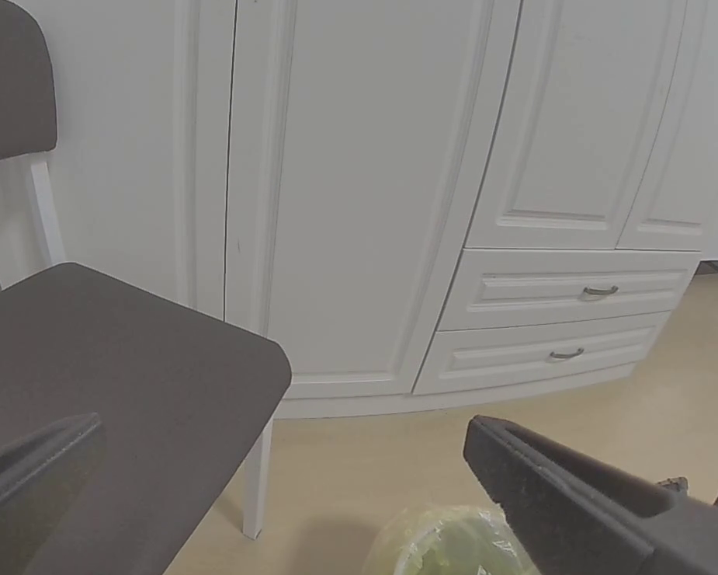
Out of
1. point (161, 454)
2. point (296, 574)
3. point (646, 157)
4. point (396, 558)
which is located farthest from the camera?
point (646, 157)

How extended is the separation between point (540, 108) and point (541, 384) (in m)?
0.72

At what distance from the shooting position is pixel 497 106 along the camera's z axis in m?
0.56

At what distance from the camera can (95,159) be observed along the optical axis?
45.0 centimetres

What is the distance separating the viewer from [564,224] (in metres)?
0.73

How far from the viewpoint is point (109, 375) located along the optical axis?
0.34 meters

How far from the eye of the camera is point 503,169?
2.064 feet

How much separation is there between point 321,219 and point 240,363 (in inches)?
10.92

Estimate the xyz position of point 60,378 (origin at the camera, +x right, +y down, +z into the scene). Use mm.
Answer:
(-277, 96, 315)

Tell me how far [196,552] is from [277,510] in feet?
0.54

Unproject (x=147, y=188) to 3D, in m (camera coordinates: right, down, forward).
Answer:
(-0.292, -0.134, 0.496)

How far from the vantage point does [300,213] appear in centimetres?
58.2

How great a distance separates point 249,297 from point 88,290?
268mm

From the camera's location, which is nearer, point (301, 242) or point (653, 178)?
point (301, 242)

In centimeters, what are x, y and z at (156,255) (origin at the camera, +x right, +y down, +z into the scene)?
(-30.6, -4.3, 55.8)

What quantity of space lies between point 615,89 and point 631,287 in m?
0.50

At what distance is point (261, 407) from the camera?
1.192 ft

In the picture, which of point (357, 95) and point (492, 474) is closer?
point (492, 474)

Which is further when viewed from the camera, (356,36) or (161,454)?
(356,36)

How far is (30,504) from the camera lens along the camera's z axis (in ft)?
0.18

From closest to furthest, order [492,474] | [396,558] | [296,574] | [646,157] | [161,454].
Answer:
[492,474]
[161,454]
[396,558]
[296,574]
[646,157]

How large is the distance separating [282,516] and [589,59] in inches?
36.86

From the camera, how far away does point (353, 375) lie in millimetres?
823
